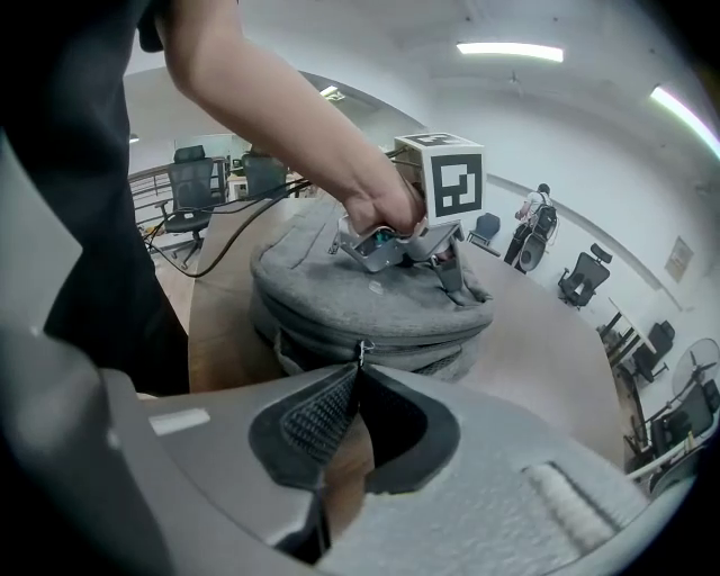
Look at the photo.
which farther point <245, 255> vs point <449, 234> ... point <245, 255>
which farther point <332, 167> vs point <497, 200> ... point <497, 200>
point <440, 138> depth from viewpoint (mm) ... 122
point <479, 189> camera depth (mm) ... 124
